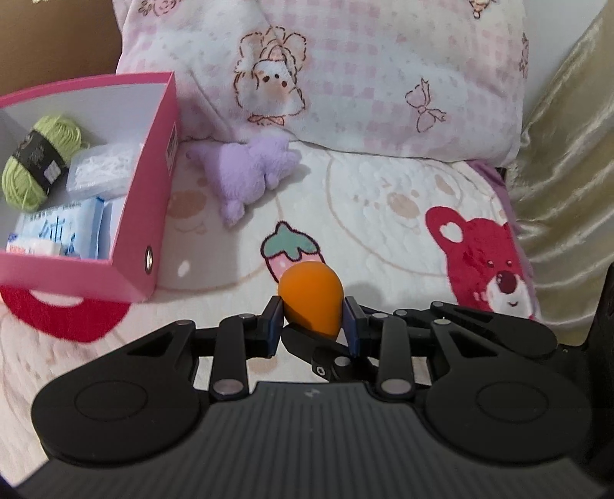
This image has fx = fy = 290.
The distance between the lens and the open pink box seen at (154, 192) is 22.3 centimetres.
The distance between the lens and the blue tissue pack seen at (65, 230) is 21.1 centimetres.
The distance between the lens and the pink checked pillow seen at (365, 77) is 31.3 centimetres.
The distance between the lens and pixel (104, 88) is 21.7 centimetres.
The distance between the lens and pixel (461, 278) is 32.6 centimetres.
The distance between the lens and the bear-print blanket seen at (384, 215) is 34.4 centimetres.
